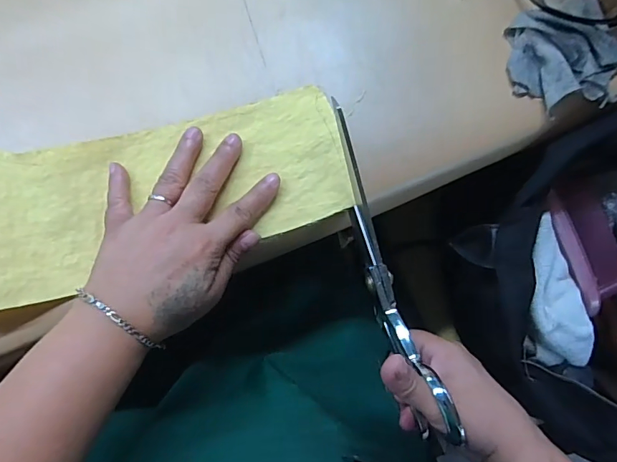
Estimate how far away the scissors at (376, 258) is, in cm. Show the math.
Edge pixels: (332, 100), (464, 445)
Physical size across the view ≈ 25.4 cm
Size in pixels = sqrt((464 - 332)^2 + (445 - 100)^2) = 369 px
Focal length ≈ 450 px
Depth = focal length * physical size / size in pixels = 450 * 25.4 / 369 = 31.0 cm
